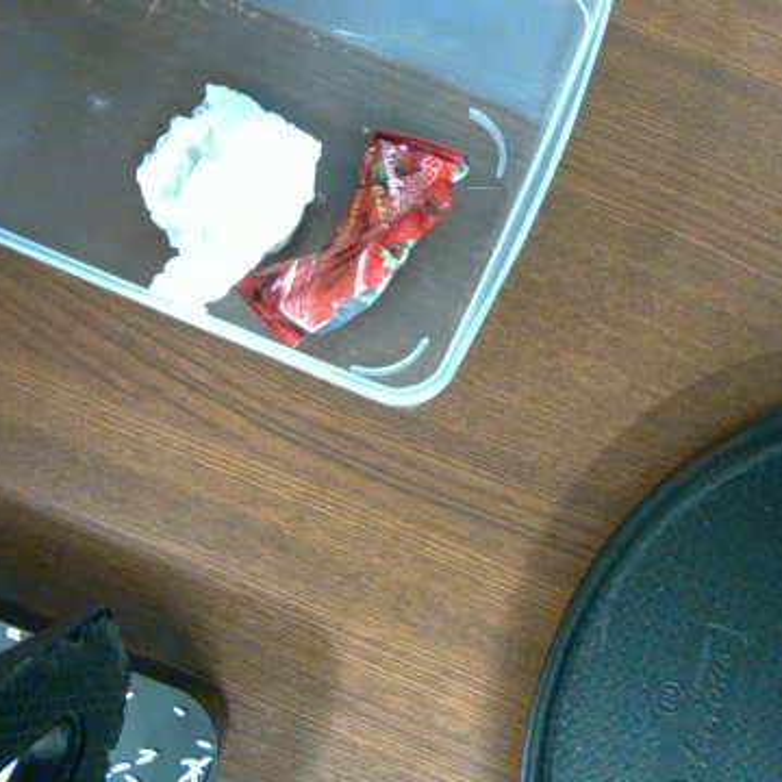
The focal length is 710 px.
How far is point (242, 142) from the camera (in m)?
0.31
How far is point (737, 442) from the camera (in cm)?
32.1
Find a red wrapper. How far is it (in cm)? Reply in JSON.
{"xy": [307, 294], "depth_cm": 29.7}
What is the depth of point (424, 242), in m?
0.34
